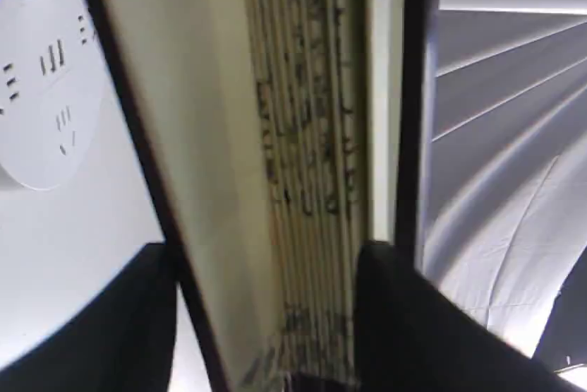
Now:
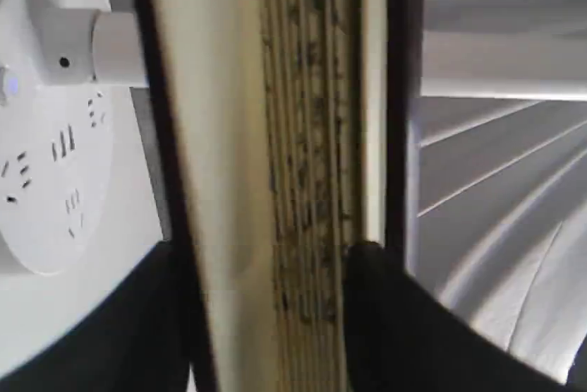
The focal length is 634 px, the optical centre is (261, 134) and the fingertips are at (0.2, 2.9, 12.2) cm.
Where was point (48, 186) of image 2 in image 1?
[37, 100]
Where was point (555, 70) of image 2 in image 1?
out of view
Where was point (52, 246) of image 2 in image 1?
[44, 161]
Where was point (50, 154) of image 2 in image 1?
[38, 67]
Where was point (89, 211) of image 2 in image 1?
[81, 130]
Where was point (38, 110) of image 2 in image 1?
[25, 21]
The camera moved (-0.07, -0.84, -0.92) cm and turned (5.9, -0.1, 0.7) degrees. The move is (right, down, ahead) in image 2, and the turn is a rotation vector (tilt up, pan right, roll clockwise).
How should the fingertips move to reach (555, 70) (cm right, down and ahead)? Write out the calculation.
In image 1: out of view, so can't triangulate
Estimated depth ≈ 28.5 cm
Right of the camera = (x - centre x) * depth / focal length = (555 - 261) * 28.5 / 634 = 13.2 cm
Down from the camera = (y - centre y) * depth / focal length = (70 - 134) * 28.5 / 634 = -2.9 cm
From the fingertips = (right, down, depth) - fingertips = (13.2, -2.9, 28.5) - (0.2, 2.9, 12.2) = (13.0, -5.8, 16.3) cm
If I closed now, would that point be between the fingertips? no
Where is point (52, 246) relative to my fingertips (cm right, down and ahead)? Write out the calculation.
In image 1: (44, 161)
Lens distortion: small, but the shift is too small to rely on once the turn is undone
Estimated depth ≈ 30.2 cm
Right of the camera = (x - centre x) * depth / focal length = (52 - 261) * 30.2 / 634 = -10.0 cm
Down from the camera = (y - centre y) * depth / focal length = (246 - 134) * 30.2 / 634 = 5.3 cm
From the fingertips = (right, down, depth) - fingertips = (-10.0, 5.3, 30.2) - (0.2, 2.9, 12.2) = (-10.2, 2.4, 18.0) cm
If I closed now, would that point be between the fingertips? no
